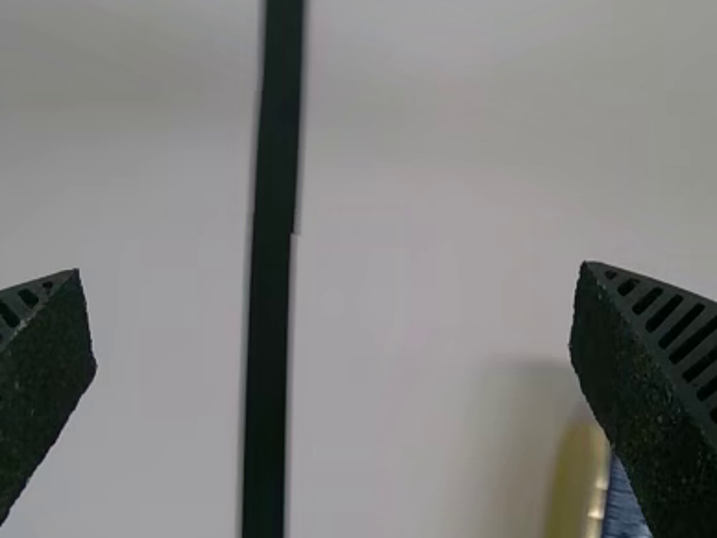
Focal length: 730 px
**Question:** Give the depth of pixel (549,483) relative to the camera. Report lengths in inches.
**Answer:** 11.7 in.

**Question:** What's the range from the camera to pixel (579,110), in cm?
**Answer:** 32.9 cm.

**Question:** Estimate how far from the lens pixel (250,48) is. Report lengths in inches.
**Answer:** 12.6 in.

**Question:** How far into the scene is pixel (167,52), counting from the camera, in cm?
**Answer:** 31.6 cm.

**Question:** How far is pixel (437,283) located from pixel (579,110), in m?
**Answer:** 0.105 m.

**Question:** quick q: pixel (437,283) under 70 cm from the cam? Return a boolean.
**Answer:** True

